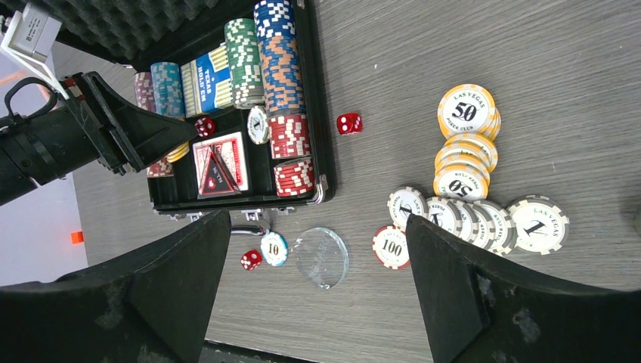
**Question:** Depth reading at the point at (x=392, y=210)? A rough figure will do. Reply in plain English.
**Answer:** Close to 292 mm.

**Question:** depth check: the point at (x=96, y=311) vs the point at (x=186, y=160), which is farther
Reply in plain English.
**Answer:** the point at (x=186, y=160)

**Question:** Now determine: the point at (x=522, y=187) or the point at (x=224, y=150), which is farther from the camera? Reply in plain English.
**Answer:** The farther one is the point at (x=224, y=150).

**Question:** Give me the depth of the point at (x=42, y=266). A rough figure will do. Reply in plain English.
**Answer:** About 689 mm from the camera.

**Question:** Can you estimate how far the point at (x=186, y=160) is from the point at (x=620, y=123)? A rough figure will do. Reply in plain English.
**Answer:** Straight line: 434 mm.

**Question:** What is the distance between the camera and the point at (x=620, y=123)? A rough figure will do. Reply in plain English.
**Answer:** That's 205 mm.

